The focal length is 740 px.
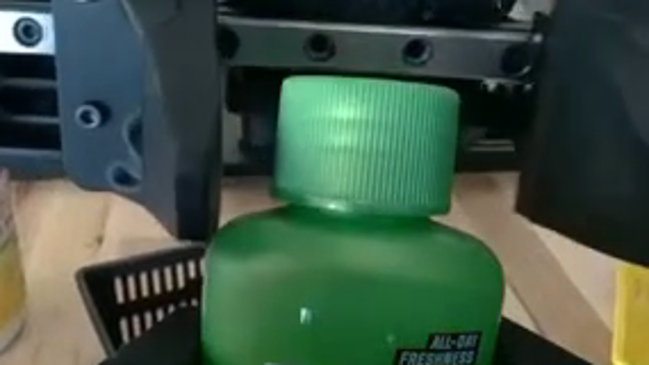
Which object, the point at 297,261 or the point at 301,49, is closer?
the point at 297,261

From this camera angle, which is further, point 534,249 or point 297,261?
point 534,249

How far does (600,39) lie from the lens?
126mm

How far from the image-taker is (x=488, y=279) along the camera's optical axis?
3.67 inches

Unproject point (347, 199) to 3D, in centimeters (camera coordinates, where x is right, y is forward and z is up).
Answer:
(0.3, 9.3, -0.2)

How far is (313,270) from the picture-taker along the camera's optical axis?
87mm

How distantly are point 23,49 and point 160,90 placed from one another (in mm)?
68

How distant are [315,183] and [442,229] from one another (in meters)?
0.017

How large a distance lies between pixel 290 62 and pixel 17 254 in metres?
0.302

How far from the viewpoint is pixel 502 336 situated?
9.7 centimetres

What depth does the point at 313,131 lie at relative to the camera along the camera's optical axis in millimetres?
94

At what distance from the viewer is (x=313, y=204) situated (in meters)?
0.095

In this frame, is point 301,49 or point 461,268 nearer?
point 461,268

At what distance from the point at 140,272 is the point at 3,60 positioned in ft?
0.816

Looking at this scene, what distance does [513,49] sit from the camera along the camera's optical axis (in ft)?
0.523

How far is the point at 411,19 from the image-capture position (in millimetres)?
163

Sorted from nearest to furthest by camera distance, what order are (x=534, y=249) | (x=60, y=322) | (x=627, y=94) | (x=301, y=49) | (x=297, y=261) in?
(x=297, y=261) → (x=627, y=94) → (x=301, y=49) → (x=60, y=322) → (x=534, y=249)

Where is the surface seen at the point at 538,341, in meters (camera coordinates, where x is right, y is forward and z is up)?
(0.027, 0.095, -0.020)

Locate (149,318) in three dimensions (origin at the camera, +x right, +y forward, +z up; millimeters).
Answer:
(-98, 402, -76)

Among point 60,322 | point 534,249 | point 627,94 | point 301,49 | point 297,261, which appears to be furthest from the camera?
point 534,249

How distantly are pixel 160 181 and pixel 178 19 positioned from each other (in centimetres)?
3.5

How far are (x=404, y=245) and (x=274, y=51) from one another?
0.249 feet

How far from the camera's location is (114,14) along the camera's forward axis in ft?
0.451
